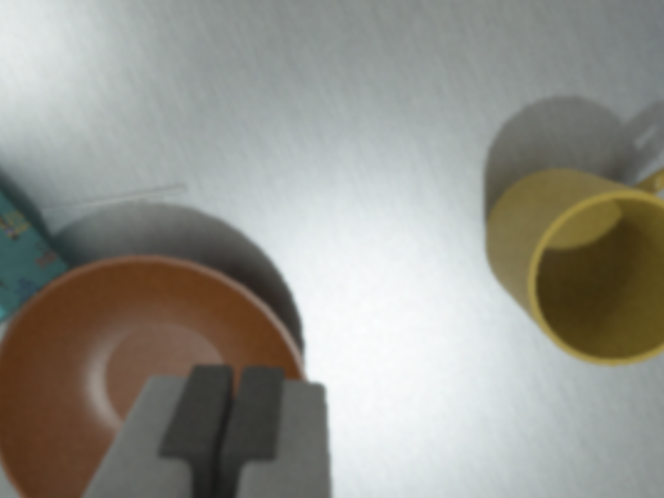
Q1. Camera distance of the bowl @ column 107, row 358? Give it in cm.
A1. 42.6

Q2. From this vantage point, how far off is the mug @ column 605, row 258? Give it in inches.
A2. 16.5

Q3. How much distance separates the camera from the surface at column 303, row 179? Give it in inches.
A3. 16.2

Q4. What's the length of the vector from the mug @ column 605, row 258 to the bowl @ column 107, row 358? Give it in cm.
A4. 28.0

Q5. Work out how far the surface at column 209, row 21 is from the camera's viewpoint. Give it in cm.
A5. 39.2

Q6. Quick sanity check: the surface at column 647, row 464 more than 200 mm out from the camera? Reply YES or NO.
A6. YES.

